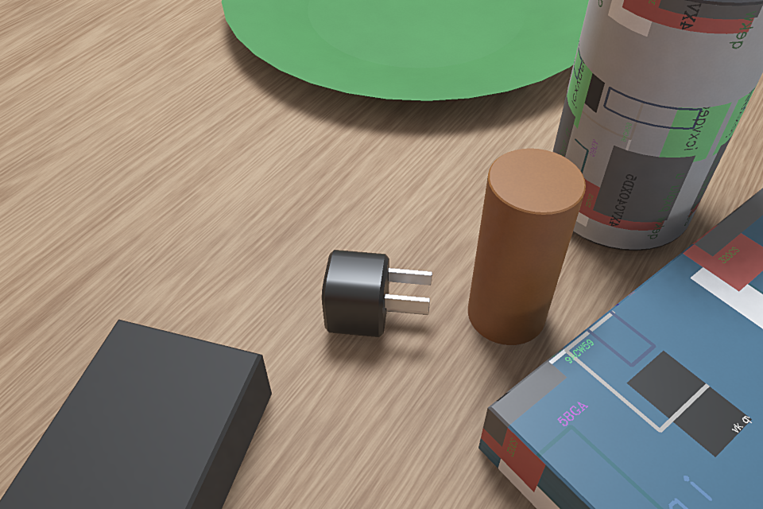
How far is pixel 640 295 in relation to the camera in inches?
9.67

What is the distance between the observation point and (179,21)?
42.6cm

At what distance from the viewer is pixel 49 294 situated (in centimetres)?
28.5

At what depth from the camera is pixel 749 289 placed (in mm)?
247

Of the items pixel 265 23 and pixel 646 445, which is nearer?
pixel 646 445

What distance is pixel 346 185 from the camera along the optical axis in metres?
0.33

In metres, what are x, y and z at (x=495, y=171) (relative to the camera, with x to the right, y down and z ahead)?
(0.037, -0.027, 0.225)

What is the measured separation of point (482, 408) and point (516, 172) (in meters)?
0.09

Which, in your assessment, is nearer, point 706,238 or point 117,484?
point 117,484

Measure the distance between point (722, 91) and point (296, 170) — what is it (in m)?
0.19

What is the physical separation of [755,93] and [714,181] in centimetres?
8.3

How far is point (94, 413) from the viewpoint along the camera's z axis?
218 millimetres

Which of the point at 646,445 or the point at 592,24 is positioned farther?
the point at 592,24

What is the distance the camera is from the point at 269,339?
270mm

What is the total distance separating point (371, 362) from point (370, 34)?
0.736 feet

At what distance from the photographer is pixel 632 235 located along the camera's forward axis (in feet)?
0.94

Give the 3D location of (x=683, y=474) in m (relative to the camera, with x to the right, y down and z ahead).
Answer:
(0.089, 0.065, 0.202)
